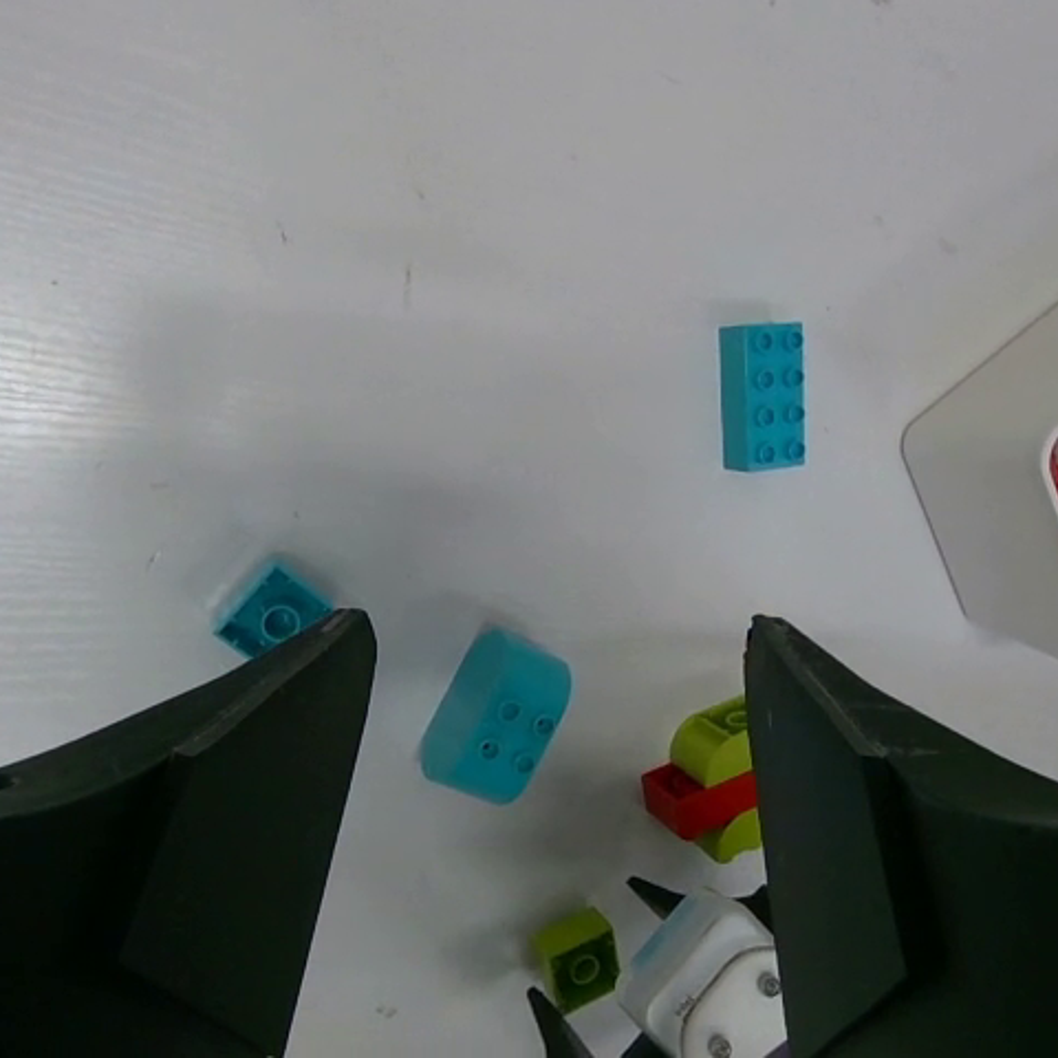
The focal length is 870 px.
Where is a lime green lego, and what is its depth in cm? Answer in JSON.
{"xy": [576, 953], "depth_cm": 37.4}
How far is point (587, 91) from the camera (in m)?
0.339
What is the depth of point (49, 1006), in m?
0.068
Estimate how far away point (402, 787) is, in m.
0.348
